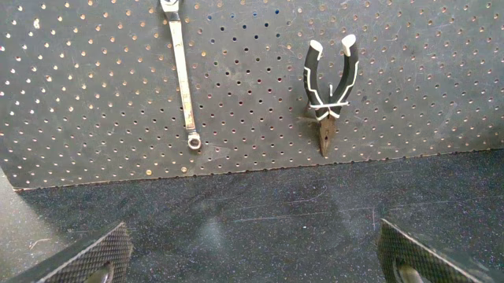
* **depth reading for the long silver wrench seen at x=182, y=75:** 31.3 cm
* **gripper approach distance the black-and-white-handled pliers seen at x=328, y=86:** 26.2 cm
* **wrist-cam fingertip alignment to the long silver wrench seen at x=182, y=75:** 9.5 cm to the left / 0.8 cm up
